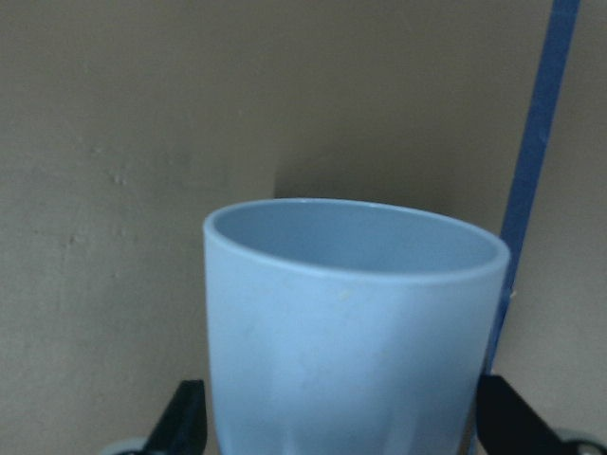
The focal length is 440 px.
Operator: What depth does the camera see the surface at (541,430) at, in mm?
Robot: 111
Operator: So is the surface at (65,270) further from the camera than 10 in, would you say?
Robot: nope
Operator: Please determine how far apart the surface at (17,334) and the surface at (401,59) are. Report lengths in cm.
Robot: 16.4
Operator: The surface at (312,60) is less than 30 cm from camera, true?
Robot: yep
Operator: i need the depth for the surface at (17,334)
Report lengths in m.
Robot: 0.154
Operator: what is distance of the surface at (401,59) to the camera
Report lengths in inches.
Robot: 5.9
